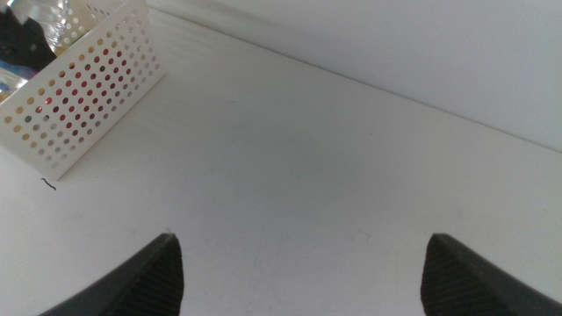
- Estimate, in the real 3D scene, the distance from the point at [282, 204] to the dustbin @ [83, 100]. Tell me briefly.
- approx 27.7 cm
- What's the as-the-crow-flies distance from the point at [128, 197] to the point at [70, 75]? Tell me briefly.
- Just about 15.7 cm.
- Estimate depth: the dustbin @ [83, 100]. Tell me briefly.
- 49.3 cm or so.
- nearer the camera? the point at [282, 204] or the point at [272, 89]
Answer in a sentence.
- The point at [282, 204] is in front.
